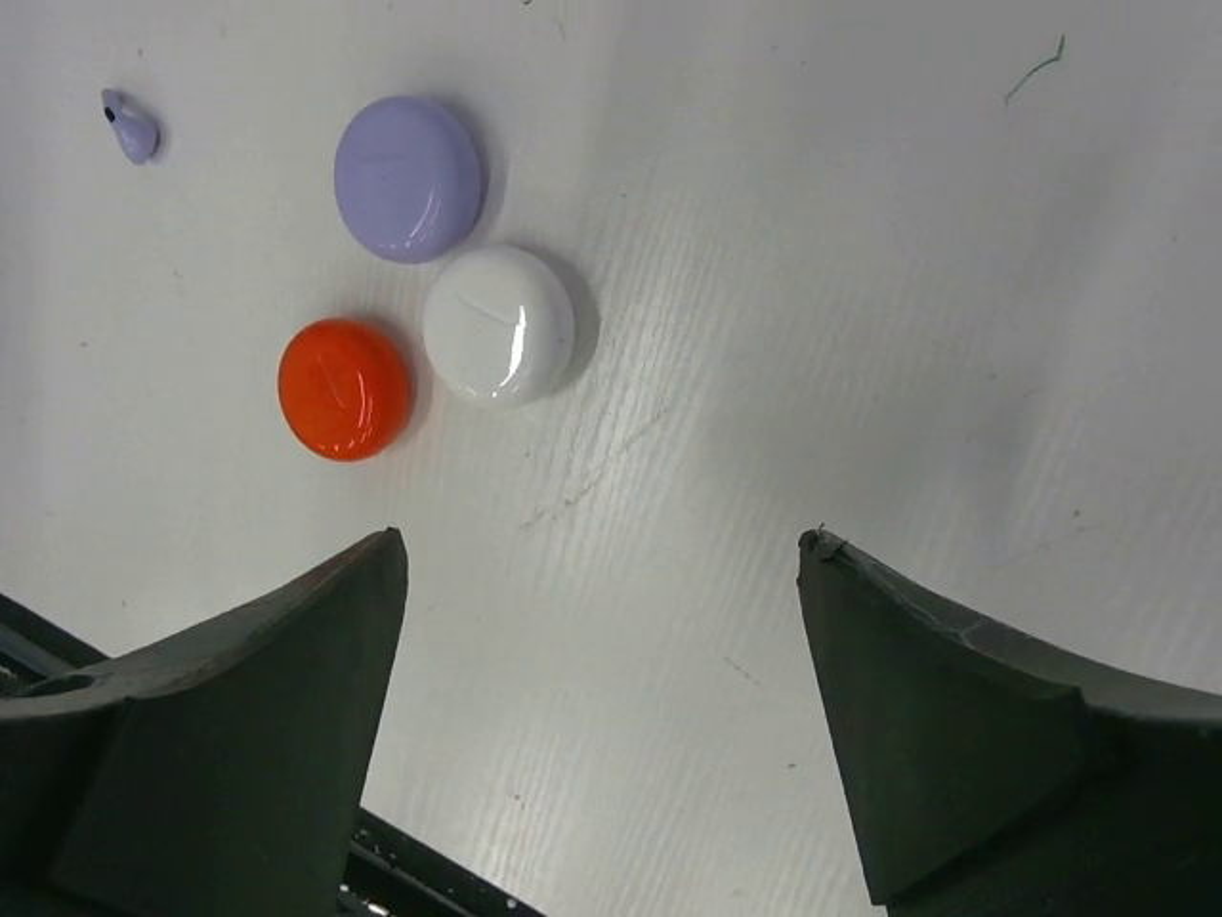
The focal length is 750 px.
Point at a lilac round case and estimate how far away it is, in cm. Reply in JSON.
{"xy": [409, 182], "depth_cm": 22.1}
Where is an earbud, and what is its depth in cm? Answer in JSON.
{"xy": [138, 134], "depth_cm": 27.3}
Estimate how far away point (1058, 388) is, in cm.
18.4
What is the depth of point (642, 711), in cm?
24.7
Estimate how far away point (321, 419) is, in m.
0.250
